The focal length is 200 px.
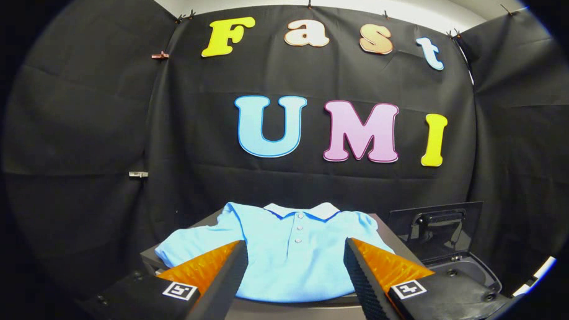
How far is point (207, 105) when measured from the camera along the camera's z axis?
0.904 metres

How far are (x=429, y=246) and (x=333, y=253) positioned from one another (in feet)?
1.377

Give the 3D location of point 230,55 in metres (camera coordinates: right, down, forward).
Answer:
(-0.286, -0.606, 0.882)

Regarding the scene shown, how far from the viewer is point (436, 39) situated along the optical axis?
0.801 meters

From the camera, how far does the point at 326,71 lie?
887mm

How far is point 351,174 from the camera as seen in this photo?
2.985 feet

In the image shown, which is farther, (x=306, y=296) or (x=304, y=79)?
(x=304, y=79)

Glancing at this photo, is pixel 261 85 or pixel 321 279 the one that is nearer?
pixel 321 279

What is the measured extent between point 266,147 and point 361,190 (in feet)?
1.644

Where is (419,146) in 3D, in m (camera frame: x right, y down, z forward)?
(0.686, -0.080, 0.868)

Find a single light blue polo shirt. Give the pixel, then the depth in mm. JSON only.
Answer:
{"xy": [294, 258], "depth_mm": 231}

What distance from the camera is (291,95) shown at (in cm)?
90.0

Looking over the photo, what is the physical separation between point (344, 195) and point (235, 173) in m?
0.525

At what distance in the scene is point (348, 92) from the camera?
0.888 metres

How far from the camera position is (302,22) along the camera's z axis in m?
0.867

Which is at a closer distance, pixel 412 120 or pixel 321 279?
pixel 321 279

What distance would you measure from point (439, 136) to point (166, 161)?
1.431 metres

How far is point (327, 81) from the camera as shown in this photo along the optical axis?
0.891 metres
